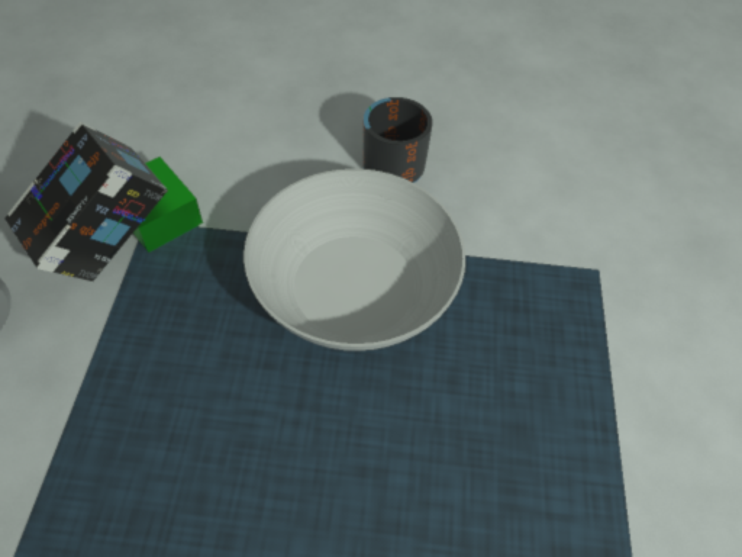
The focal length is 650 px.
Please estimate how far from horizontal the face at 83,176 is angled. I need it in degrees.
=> 34
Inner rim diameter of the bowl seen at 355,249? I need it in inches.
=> 5.2
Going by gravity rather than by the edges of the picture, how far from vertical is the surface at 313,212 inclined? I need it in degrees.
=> 37
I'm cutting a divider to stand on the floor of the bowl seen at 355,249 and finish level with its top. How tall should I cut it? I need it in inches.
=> 1.5
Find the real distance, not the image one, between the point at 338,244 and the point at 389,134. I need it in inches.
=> 4.2
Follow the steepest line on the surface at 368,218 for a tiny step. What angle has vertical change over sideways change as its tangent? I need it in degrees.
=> 48
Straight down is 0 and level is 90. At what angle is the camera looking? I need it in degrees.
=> 35
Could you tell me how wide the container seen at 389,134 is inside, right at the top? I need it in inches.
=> 1.7
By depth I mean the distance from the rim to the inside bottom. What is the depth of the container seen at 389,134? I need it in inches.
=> 1.6
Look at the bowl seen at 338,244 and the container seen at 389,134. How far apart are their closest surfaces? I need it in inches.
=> 1.0
